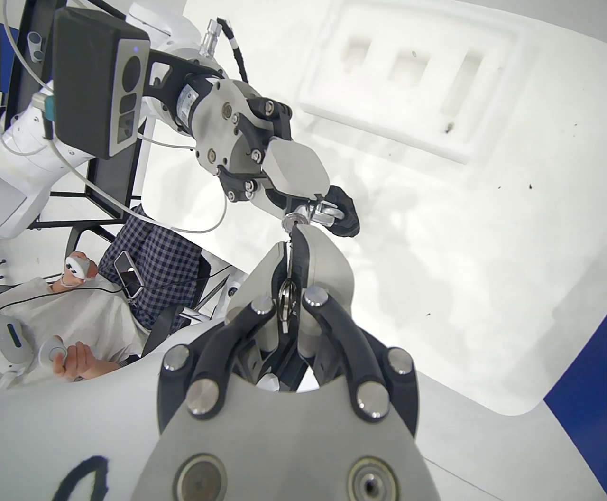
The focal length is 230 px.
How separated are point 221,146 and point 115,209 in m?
1.139

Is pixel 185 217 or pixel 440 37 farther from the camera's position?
pixel 185 217

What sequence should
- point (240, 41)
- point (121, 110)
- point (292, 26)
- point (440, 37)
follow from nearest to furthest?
point (121, 110), point (440, 37), point (292, 26), point (240, 41)

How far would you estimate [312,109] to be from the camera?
1.353 ft

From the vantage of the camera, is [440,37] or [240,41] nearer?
[440,37]

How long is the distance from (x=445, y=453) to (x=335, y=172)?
142.8cm

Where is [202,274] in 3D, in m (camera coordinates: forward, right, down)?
(0.762, -0.324, 0.116)

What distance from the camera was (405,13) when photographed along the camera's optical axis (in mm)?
331

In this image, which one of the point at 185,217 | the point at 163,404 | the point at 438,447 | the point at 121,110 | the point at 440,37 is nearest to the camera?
the point at 163,404

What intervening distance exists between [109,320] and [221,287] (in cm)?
35.9

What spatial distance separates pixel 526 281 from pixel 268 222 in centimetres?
46.9

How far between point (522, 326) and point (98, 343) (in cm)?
105.3

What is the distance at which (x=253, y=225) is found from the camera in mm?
510

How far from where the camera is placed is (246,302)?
0.292ft

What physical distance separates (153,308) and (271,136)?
2.515ft

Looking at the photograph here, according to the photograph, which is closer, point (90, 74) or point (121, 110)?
point (90, 74)

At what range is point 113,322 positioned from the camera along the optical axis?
70.6cm

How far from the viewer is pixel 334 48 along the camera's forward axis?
14.86 inches

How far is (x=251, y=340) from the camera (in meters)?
0.076

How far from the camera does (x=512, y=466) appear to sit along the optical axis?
0.872m

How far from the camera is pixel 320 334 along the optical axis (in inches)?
3.25

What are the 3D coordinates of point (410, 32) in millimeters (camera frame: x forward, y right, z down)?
(334, 177, -327)

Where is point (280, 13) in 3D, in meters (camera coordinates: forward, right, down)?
(0.429, -0.035, -0.456)
